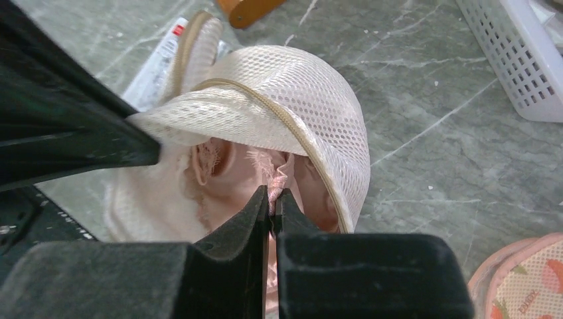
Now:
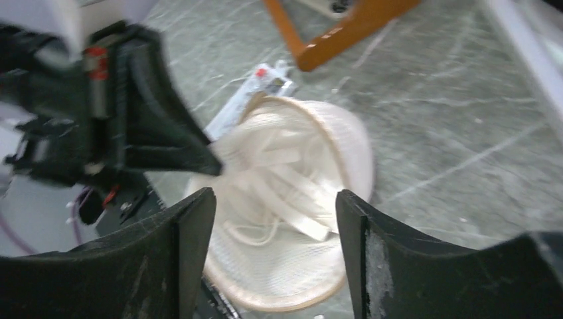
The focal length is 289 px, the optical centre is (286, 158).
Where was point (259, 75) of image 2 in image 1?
[178, 34]
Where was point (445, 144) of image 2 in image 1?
[406, 110]
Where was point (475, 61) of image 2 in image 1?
[428, 17]
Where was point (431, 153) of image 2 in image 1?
[394, 120]
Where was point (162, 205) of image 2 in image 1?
[68, 217]
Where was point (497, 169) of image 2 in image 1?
[456, 132]
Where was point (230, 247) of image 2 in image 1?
hidden
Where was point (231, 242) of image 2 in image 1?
hidden
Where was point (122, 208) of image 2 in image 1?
[3, 232]
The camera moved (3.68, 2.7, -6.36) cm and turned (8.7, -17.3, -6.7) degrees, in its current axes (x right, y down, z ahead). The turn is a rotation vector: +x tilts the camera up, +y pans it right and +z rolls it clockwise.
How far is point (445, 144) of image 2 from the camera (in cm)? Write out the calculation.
Match in image 1: (406, 110)
Lens distortion: small
Without the rotation = (406, 110) rotated by (-8.7, 17.3, 6.7) degrees = (528, 172)
Shift in x = 528 - 445 = 83 px
Pixels from centre = 528 - 286 = 242 px
Depth = (focal length · move right - pixels from centre · move ahead) / shift = (289 · 3.68 - 242 · (-6.36)) / 83 = (1063.52 - (-1539.12)) / 83 = 2602.64 / 83 = 31.4 cm
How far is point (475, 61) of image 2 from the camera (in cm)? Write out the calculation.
Match in image 1: (428, 17)
Lens distortion: small
Without the rotation = (428, 17) rotated by (-8.7, 17.3, 6.7) degrees = (562, 68)
Shift in x = 562 - 475 = 87 px
Pixels from centre = 562 - 286 = 276 px
Depth = (focal length · move right - pixels from centre · move ahead) / shift = (289 · 3.68 - 276 · (-6.36)) / 87 = (1063.52 - (-1755.36)) / 87 = 2818.88 / 87 = 32.4 cm
